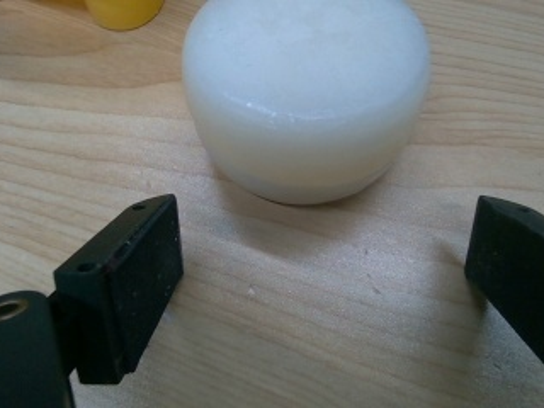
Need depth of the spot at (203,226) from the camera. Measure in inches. 4.3
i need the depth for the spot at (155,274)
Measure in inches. 3.1
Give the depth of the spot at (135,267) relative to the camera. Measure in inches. 2.8
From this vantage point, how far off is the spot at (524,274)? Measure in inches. 2.8
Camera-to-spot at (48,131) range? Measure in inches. 5.0
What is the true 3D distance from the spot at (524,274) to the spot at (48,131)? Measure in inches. 5.6
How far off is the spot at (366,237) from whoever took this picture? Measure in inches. 4.1
